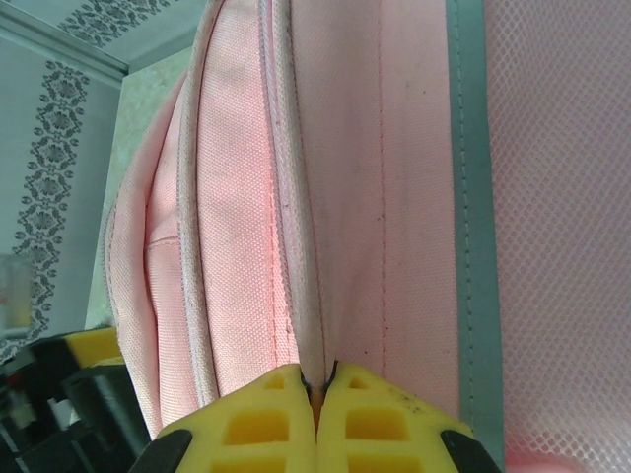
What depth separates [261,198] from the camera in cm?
12.0

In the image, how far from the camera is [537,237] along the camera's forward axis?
106mm

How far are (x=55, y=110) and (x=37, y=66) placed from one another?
0.07 meters

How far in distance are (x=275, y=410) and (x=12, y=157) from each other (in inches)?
29.69

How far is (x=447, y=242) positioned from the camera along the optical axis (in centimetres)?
11.0

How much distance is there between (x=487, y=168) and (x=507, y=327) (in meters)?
0.04

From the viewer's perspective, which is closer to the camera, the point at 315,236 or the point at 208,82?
the point at 315,236

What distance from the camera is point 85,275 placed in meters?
0.69

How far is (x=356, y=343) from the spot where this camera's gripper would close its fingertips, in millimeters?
15

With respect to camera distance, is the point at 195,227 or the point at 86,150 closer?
the point at 195,227

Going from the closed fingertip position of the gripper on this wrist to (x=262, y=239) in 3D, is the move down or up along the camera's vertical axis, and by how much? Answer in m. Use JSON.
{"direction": "up", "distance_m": 0.036}

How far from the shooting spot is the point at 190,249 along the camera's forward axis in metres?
0.13

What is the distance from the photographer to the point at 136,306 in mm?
145

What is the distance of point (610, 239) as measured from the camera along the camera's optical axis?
10.3cm

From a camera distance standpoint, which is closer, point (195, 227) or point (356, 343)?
point (356, 343)

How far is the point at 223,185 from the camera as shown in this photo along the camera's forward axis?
12.5 centimetres

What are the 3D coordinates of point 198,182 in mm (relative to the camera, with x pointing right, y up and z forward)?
(-39, 19, 129)

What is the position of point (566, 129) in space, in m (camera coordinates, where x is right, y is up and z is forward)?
(0.071, 0.032, 0.109)

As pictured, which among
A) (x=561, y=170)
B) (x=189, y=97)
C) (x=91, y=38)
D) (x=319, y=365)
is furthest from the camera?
(x=91, y=38)

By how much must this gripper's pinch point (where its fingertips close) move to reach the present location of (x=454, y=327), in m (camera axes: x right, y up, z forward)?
(0.037, 0.011, 0.013)

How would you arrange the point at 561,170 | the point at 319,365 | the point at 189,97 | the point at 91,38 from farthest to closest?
1. the point at 91,38
2. the point at 189,97
3. the point at 561,170
4. the point at 319,365

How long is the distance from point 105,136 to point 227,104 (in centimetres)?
72.8

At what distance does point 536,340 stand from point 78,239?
777mm

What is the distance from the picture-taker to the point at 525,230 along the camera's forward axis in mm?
107

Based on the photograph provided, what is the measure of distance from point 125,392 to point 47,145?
0.66 m

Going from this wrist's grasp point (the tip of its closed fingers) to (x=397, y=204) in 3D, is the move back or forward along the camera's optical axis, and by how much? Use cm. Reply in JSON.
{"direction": "forward", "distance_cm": 2.0}

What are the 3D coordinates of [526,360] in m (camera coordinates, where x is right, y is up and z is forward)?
(0.056, -0.032, 0.102)
